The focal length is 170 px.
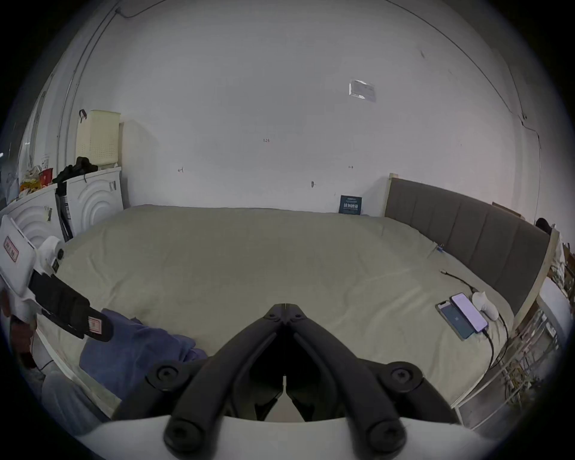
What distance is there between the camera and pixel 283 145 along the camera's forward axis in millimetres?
1048

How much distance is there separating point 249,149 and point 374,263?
100.4 cm

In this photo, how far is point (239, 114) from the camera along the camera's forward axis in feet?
3.12

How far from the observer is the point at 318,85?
893 mm

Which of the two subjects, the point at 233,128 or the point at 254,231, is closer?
the point at 254,231

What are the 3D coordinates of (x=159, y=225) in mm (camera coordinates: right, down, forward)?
(-647, -25, 707)

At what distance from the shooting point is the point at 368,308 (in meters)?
0.34

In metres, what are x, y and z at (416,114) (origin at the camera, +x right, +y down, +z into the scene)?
(1.096, -0.985, 0.941)

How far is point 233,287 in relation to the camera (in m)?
0.39

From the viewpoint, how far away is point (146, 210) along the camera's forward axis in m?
0.92

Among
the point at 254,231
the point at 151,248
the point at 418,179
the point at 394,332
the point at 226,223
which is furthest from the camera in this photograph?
the point at 418,179

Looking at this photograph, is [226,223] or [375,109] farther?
[375,109]

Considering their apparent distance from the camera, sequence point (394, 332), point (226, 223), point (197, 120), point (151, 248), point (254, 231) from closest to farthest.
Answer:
point (394, 332), point (151, 248), point (254, 231), point (226, 223), point (197, 120)

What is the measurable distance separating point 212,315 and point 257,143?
3.451 ft

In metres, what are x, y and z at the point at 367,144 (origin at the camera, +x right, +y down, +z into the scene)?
(0.587, -0.629, 1.055)

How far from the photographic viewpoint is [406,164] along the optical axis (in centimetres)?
110.5

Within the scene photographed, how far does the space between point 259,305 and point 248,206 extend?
0.93 metres

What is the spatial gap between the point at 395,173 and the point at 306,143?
70.6 cm

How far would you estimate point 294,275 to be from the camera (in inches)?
17.92

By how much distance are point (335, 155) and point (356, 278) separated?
0.93 m

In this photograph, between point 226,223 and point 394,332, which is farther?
point 226,223

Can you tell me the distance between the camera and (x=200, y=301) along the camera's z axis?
0.33 meters

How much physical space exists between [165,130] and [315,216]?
1.29 meters
